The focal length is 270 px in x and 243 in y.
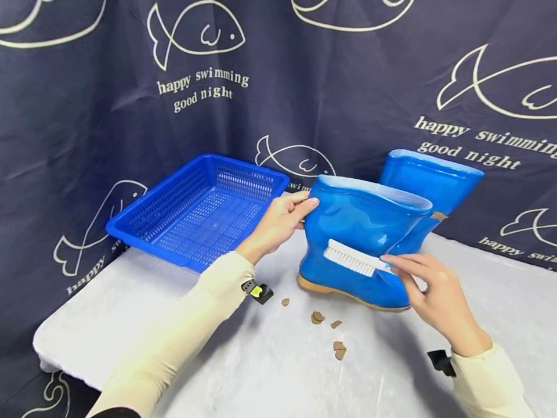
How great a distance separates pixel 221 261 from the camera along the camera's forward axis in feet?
1.278

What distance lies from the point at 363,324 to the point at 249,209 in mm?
408

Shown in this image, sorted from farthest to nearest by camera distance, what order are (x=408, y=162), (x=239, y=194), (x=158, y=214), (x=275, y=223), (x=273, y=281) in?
(x=239, y=194) > (x=158, y=214) > (x=273, y=281) > (x=408, y=162) > (x=275, y=223)

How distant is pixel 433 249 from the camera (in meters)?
0.649

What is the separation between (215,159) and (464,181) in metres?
0.575

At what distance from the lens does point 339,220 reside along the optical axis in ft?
1.414

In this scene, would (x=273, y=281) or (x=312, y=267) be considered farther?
(x=273, y=281)

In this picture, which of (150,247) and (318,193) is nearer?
(318,193)

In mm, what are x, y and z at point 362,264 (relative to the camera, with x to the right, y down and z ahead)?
(128, 92, 408)

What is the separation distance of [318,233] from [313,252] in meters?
0.055

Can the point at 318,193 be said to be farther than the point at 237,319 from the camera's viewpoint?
No

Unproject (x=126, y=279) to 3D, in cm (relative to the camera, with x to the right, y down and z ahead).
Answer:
(-31.1, 16.1, 57.1)

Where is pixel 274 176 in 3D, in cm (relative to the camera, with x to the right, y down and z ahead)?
(-1.0, -9.4, 70.5)

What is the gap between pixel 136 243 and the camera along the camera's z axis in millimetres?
520

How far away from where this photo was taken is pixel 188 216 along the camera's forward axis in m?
0.702

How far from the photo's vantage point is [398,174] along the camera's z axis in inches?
19.62

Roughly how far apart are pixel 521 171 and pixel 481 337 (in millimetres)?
378

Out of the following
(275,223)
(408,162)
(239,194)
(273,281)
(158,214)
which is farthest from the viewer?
(239,194)

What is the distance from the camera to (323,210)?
16.69 inches

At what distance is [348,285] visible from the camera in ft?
1.688

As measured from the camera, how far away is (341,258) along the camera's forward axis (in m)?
0.410

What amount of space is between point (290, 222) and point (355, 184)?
116 millimetres

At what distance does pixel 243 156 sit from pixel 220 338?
0.509m
